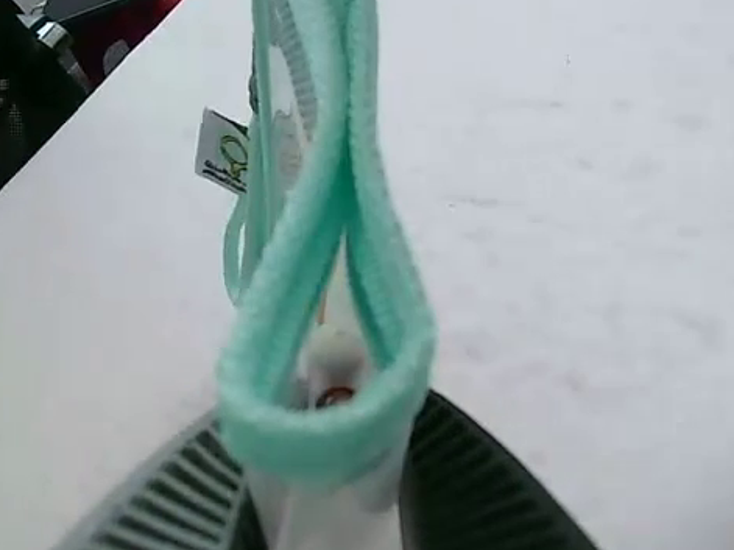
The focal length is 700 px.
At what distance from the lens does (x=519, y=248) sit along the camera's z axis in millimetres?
266

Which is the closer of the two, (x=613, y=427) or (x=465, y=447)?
(x=465, y=447)

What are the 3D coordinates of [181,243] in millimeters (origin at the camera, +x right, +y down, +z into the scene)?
(-89, -15, 334)

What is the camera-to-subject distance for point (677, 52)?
28.7 cm

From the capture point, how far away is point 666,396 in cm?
22.3

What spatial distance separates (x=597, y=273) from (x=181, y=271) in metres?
0.18

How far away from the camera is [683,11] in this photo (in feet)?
0.97

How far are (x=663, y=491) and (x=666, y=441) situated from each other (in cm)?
1.5

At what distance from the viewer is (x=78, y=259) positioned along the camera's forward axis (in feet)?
1.16

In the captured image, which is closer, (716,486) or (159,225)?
(716,486)

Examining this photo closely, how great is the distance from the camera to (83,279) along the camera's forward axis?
0.34m

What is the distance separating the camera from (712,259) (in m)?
0.24

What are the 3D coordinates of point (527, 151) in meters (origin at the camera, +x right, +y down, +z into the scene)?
(0.065, -0.050, 0.284)

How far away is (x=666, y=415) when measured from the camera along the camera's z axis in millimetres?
220

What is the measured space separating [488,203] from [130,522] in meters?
0.21

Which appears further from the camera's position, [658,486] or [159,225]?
[159,225]
